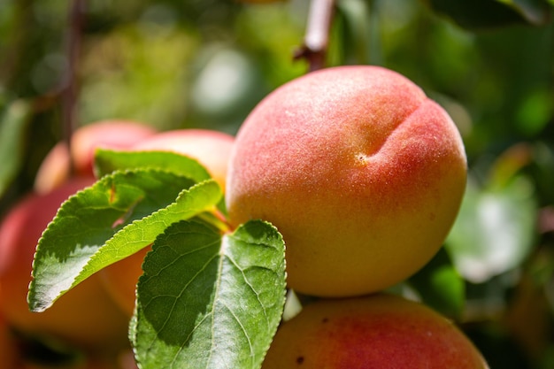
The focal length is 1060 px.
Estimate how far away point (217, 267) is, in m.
0.221
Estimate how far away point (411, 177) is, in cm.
21.9
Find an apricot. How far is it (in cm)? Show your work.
Location: (350, 177)
Edge pixels: (240, 127), (452, 223)
Size in the image = √((452 - 240)² + (223 - 127)²) = 233 px
Real size ≈ 4.9 cm
Distance = focal length × real size / size in the image = 1060 × 4.9 / 233 = 22.3 cm
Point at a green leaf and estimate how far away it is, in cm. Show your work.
Location: (110, 226)
Edge pixels: (30, 284), (212, 181)
Size in the image = √((212 - 30)² + (284 - 181)²) = 209 px
Real size ≈ 4.5 cm
Distance = focal length × real size / size in the image = 1060 × 4.5 / 209 = 22.8 cm
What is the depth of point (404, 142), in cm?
22.1
